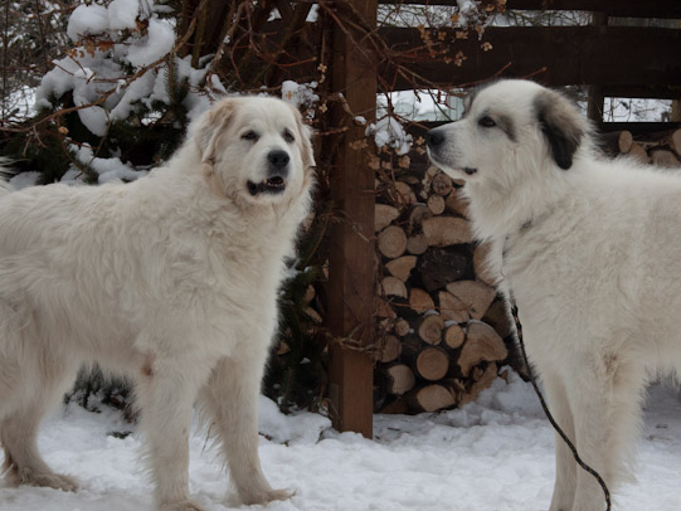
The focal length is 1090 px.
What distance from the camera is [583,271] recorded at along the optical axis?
13.4ft

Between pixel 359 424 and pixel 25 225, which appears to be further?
pixel 359 424

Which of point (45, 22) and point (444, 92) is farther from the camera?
point (45, 22)

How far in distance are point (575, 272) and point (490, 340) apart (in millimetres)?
2689

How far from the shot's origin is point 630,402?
4.01 m

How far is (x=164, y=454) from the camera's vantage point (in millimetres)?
4223

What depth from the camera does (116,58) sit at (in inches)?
258

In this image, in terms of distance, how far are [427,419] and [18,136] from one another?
2929 millimetres

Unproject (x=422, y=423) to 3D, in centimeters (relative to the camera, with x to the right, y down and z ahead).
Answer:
(49, 100, 650)

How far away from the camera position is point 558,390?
13.9ft

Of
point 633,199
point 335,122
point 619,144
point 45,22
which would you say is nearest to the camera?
point 633,199

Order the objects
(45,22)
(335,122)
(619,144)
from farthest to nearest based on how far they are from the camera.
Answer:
(45,22) > (619,144) > (335,122)

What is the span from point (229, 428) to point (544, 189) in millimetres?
1597

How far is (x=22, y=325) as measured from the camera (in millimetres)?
4466

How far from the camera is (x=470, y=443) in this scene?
5984 mm

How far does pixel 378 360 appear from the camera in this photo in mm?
6530

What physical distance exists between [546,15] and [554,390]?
33.1 ft

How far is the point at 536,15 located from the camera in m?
13.6

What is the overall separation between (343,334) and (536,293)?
6.28ft

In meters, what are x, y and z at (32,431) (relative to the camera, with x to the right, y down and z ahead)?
(-1.33, 0.76, 4.82)

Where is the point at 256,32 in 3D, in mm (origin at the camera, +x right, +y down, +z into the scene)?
(-470, -1253, 6151)

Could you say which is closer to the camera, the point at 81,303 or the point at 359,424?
the point at 81,303

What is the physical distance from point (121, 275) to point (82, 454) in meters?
1.45
